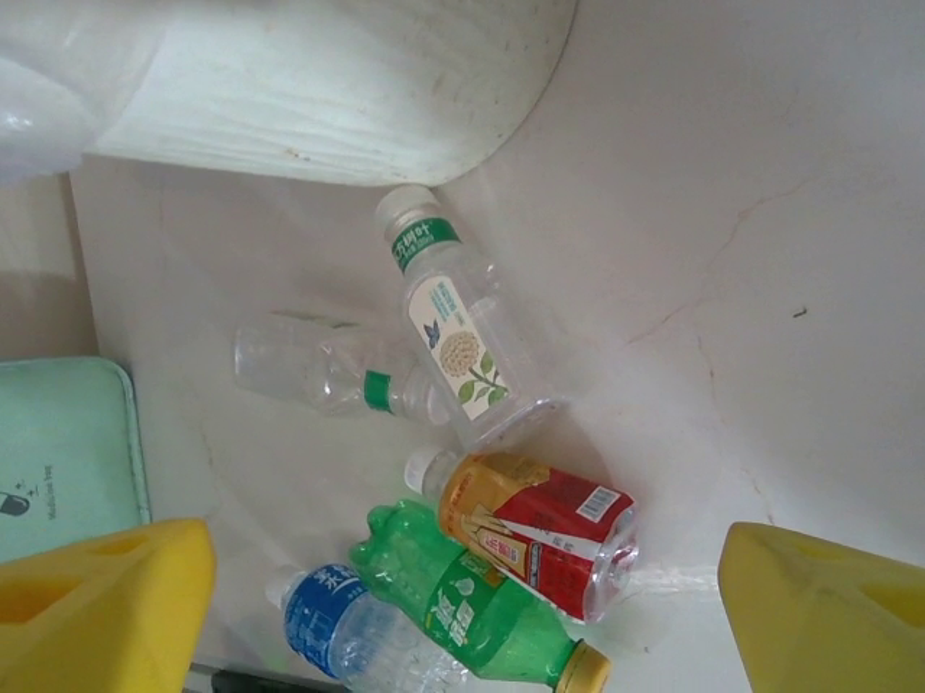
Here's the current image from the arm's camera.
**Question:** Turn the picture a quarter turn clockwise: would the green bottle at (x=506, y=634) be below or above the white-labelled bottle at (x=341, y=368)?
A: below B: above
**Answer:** A

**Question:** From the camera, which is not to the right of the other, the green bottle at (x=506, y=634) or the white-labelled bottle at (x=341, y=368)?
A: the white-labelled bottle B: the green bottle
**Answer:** A

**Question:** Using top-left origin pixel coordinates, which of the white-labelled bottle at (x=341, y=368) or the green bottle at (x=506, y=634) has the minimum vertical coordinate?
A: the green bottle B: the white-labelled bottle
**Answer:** B

